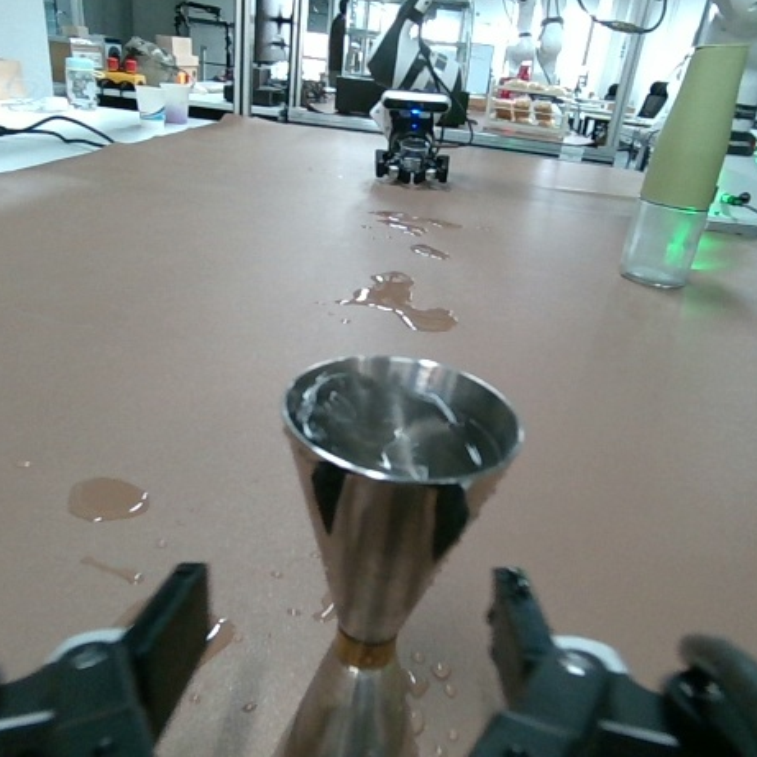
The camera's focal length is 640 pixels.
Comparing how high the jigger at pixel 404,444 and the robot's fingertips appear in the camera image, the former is higher.
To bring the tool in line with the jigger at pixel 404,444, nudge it right.
